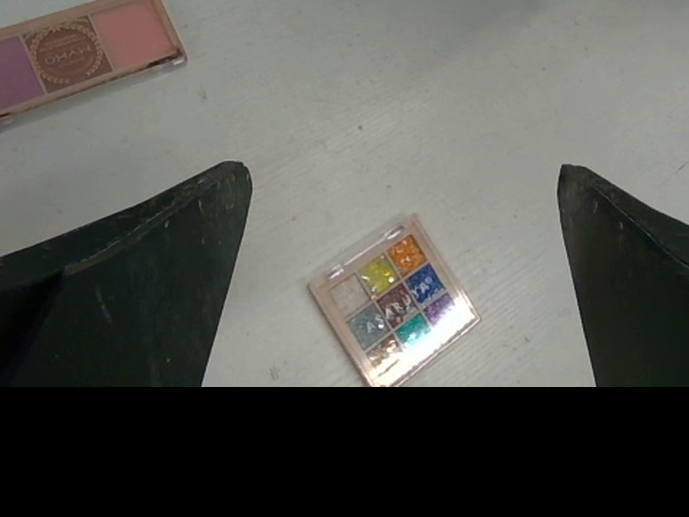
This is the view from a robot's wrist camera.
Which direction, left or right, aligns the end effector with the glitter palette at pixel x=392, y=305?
left
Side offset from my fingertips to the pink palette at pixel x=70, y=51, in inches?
7.0 to the left
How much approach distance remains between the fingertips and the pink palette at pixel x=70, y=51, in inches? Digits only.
5.0
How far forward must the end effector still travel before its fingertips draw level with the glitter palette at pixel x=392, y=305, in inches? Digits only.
1.3
